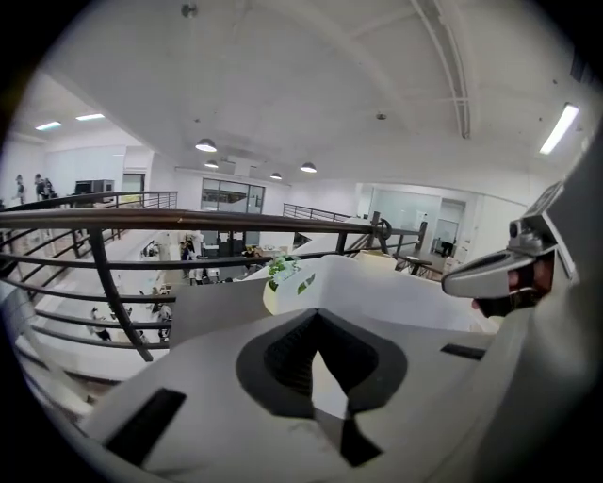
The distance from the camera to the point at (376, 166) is 3.54 metres.
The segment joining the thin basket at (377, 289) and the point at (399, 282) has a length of 0.06 metres.
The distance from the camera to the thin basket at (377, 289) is 0.33 metres.
